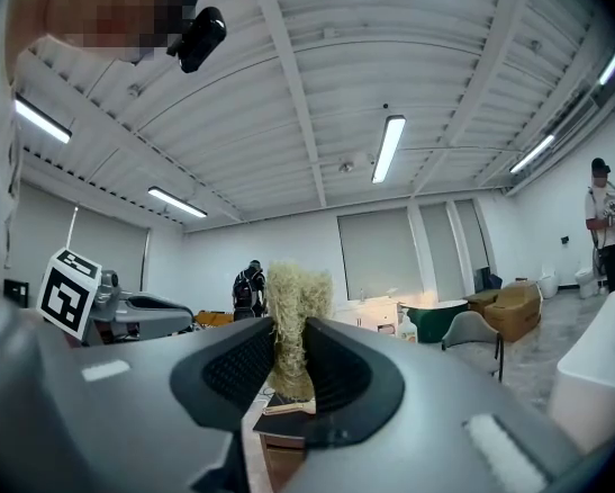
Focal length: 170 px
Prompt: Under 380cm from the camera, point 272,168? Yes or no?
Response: Yes.

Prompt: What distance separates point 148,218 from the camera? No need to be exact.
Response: Roughly 290cm.

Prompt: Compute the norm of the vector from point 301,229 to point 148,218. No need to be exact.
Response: I'd say 357cm.

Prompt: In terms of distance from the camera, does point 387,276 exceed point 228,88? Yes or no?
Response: Yes.

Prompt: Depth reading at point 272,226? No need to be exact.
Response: It's 360cm away.

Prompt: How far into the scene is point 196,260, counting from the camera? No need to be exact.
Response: Its depth is about 377cm.

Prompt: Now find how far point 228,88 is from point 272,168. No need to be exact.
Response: Estimated: 127cm.

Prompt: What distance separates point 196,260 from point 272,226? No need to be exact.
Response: That's roughly 222cm.

